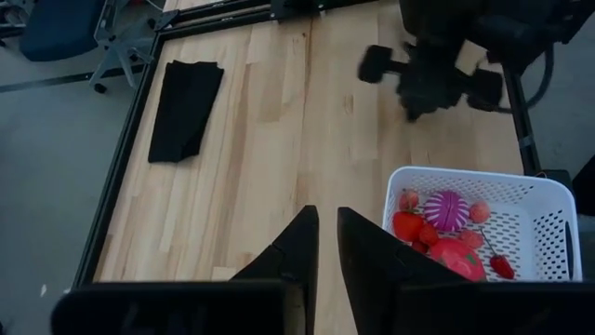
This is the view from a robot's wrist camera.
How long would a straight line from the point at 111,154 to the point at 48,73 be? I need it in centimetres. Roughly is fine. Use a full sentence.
The segment joining the point at 111,154 and the point at 48,73 has a length of 126 centimetres.

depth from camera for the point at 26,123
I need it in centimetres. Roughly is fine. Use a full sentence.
Looking through the camera, the point at 26,123 is about 233 centimetres away.

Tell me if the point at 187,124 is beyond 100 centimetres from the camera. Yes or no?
No.

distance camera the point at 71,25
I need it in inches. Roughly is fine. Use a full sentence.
The point at 71,25 lies at roughly 64 inches from the camera.

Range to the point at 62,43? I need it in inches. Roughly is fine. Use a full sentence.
In camera coordinates, the point at 62,43 has a depth of 63 inches.

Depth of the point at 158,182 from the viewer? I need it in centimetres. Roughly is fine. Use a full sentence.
From the lens, the point at 158,182 is about 60 centimetres away.

